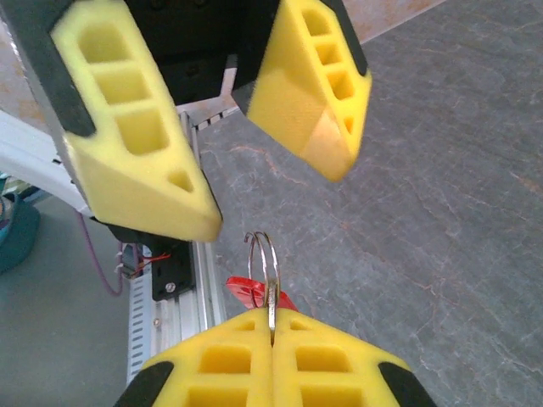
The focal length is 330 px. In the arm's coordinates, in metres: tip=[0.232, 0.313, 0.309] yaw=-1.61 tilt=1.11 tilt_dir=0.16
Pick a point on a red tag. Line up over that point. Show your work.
Red tag: at (242, 287)
Going straight down, the gripper lands at: (388, 400)
Error right in the picture ≈ -0.015 m
Error up in the picture ≈ 0.015 m
Picture right, in the arm's axes = (cos(yaw), sin(yaw)) = (cos(-1.61), sin(-1.61)) = (-0.039, -0.999)
Picture up, in the arm's axes = (-sin(yaw), cos(yaw)) = (0.999, -0.039)
Move = error right × picture right + error up × picture up = -0.015 × (-0.039, -0.999) + 0.015 × (0.999, -0.039) = (0.016, 0.014) m
New position = tip + move = (0.232, 0.313) + (0.016, 0.014) = (0.248, 0.327) m
Length of the move = √(0.016² + 0.014²) = 0.021 m
Lined up before the move (within 0.02 m)? 0.021 ≥ 0.02, so no
